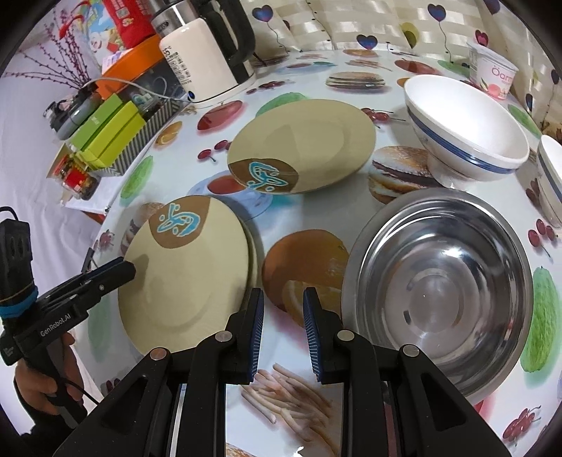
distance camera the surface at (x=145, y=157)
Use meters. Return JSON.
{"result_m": 0.333}
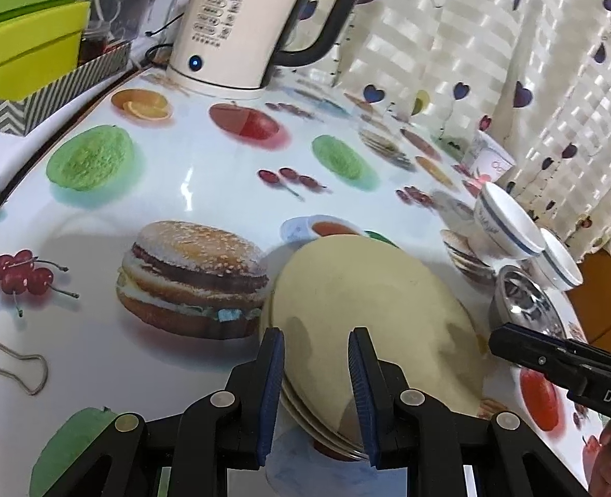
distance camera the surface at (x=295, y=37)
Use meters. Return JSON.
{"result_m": 0.495}
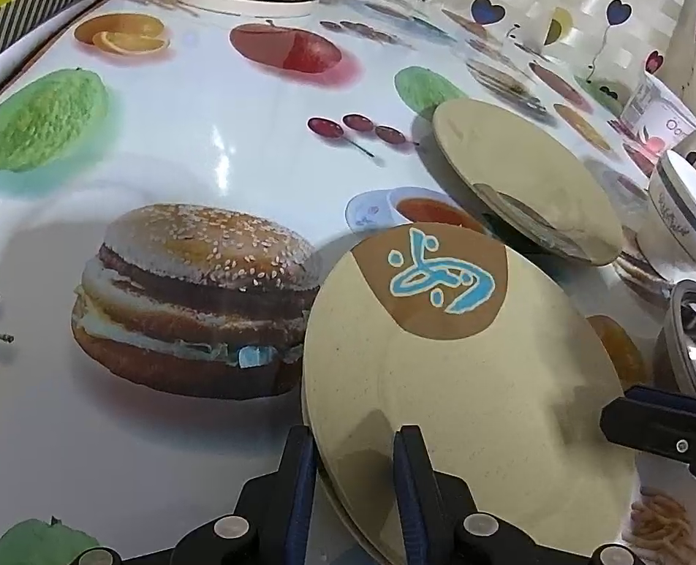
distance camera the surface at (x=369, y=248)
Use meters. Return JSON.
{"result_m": 0.161}
